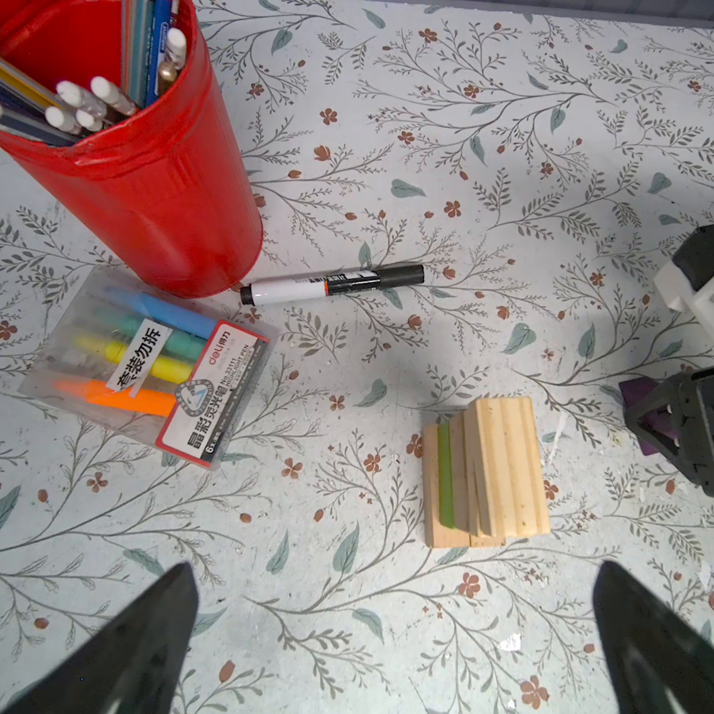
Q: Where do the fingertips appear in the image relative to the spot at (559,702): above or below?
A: Above
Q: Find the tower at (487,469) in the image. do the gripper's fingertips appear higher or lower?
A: Lower
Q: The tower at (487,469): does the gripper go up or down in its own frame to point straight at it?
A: Down
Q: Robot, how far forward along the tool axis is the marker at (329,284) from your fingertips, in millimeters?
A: 245 mm
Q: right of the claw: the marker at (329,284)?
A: Nope
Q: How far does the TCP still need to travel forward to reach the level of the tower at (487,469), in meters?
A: 0.086 m
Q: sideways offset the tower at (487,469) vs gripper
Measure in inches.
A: Right 1.8 in
